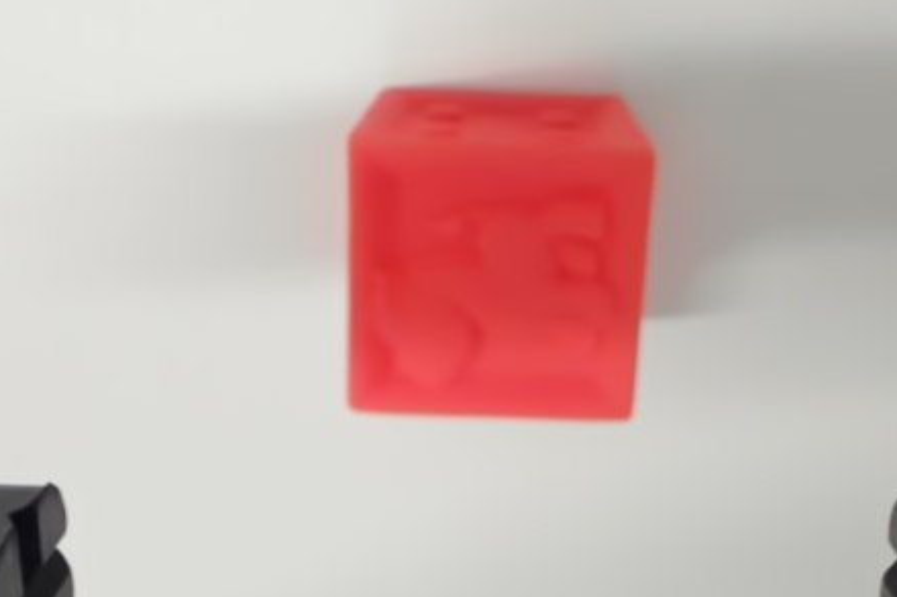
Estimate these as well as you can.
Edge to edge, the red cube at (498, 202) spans 5.3 cm.
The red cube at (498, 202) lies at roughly 18.4 cm from the camera.
